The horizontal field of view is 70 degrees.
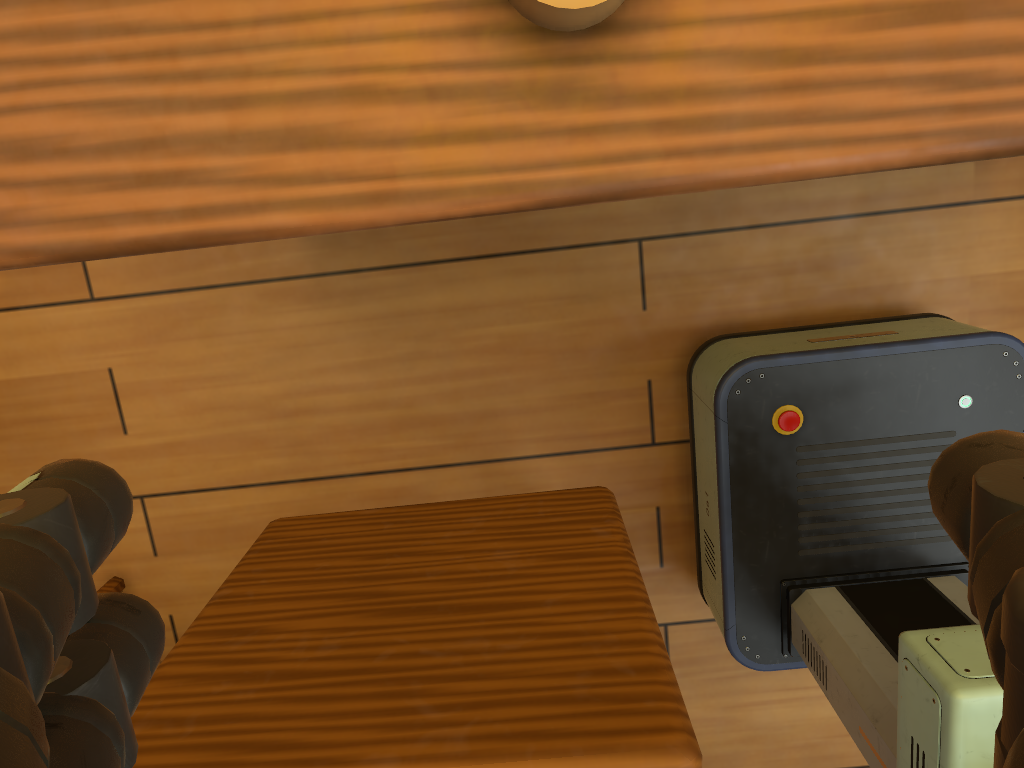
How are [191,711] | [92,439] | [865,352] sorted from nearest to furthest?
[191,711] < [865,352] < [92,439]

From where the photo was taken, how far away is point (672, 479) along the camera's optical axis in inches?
56.21

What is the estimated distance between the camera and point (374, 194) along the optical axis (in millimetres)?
527

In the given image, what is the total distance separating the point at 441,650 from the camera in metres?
0.601

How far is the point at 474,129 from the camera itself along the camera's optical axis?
0.516 m

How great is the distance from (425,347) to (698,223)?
0.544m

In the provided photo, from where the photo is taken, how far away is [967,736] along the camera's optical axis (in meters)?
0.503

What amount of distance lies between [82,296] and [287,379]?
0.398 meters

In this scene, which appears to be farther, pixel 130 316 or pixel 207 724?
pixel 130 316

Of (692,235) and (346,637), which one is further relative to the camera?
(692,235)

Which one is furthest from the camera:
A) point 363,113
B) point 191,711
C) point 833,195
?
point 833,195

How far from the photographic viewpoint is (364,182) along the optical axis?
525mm

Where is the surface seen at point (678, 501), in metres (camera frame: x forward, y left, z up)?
(1.439, -0.327, -0.230)

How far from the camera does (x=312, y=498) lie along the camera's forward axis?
56.75 inches

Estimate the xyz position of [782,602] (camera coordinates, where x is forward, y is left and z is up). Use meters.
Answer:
(1.194, -0.440, -0.356)

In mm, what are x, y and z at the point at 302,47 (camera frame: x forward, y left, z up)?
(504, 144, 231)

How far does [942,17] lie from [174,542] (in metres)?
1.480

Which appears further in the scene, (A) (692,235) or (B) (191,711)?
(A) (692,235)

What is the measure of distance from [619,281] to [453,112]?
0.857 meters

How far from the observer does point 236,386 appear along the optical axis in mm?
1388

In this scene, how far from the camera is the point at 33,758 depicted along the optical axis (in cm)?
7.1

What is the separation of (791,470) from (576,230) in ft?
1.797

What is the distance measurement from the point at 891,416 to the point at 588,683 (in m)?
0.805
